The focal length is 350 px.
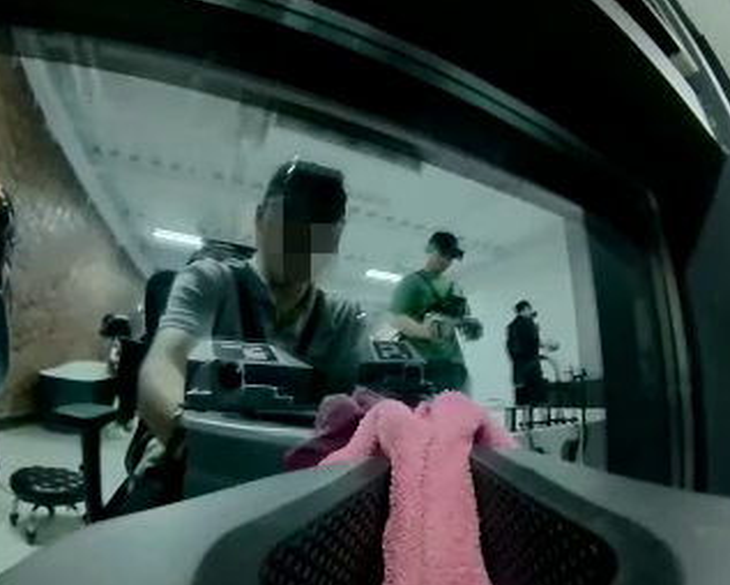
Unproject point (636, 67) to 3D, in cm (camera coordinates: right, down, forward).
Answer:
(17.1, -14.9, 15.8)

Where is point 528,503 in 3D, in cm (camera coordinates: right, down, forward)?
(3.3, 4.5, 6.1)

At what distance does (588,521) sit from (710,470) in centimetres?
31.7

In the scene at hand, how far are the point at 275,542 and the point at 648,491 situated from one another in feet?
0.217

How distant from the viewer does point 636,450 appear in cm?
24.9

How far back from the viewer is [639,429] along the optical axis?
0.251 m

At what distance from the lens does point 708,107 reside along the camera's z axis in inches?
8.36

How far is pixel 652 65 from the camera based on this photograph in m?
0.153

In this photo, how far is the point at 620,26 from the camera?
139mm

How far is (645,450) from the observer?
24.1cm

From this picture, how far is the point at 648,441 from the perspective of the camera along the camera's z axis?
0.241m

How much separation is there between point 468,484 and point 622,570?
6.3 cm

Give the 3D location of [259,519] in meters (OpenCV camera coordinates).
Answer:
(-0.021, 0.042, 0.058)

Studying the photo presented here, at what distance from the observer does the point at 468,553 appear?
8.3 cm

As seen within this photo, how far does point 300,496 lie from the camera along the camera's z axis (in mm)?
68

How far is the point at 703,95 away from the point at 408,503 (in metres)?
0.428
